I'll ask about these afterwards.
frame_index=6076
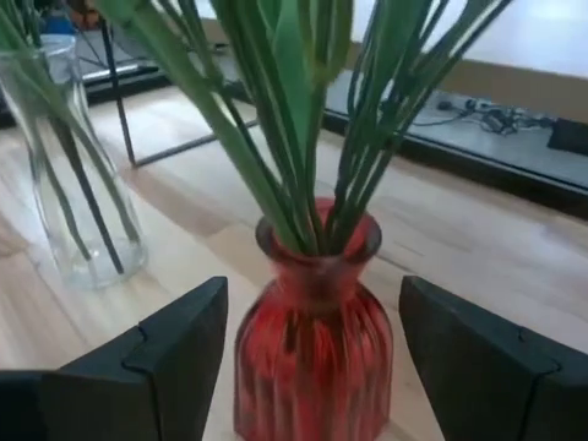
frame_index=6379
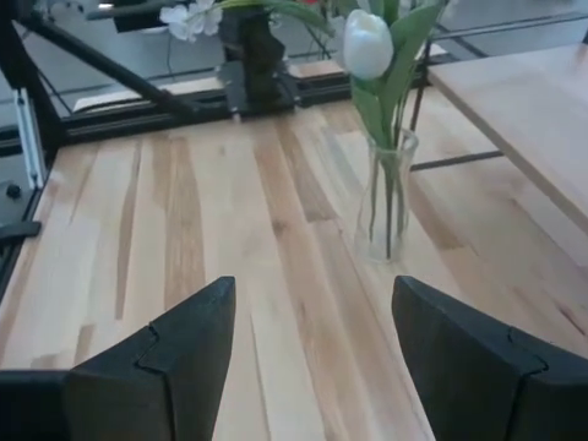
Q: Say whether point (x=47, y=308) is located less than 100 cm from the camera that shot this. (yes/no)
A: Yes
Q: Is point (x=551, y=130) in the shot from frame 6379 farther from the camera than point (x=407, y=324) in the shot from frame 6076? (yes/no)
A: Yes
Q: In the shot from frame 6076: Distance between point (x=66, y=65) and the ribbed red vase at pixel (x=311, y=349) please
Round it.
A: 19 cm
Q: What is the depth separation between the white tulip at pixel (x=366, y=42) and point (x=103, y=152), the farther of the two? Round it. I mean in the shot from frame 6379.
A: 38 cm
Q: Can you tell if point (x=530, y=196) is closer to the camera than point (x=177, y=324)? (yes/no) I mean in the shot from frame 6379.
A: No
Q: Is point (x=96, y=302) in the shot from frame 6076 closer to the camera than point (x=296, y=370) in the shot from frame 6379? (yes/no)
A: Yes
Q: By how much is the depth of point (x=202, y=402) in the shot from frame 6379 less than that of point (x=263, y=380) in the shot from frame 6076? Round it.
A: 6 cm
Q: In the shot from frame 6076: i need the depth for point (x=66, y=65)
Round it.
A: 20 cm
